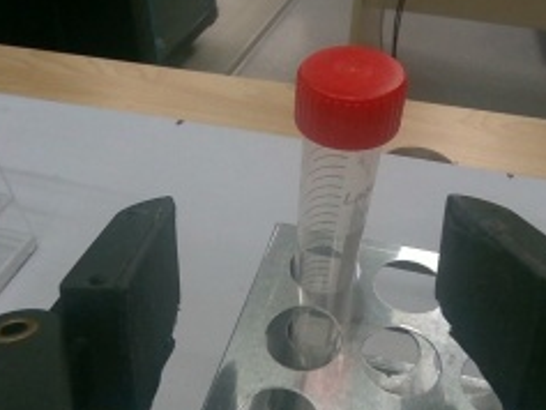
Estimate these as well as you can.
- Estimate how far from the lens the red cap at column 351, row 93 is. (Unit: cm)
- Roughly 8.9 cm.
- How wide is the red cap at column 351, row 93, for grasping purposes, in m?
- Roughly 0.020 m.
